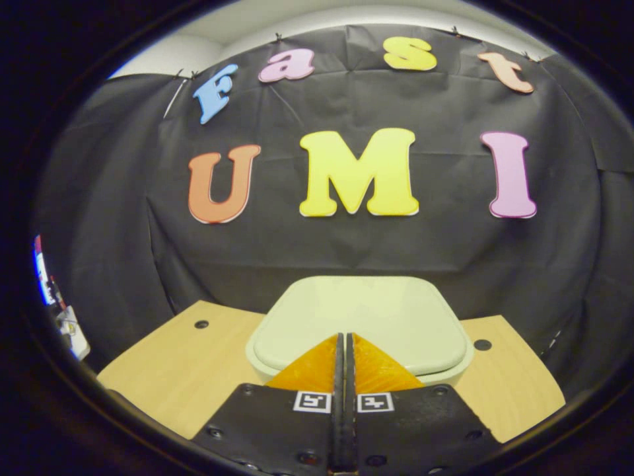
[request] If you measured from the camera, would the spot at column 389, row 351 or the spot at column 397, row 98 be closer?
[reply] Looks like the spot at column 389, row 351.
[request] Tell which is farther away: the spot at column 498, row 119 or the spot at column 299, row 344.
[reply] The spot at column 498, row 119 is the more distant one.
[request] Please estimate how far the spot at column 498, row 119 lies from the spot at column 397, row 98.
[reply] Roughly 13.3 inches.
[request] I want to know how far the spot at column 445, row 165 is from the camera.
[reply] 18.8 inches or so.
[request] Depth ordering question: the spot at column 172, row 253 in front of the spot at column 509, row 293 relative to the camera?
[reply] no
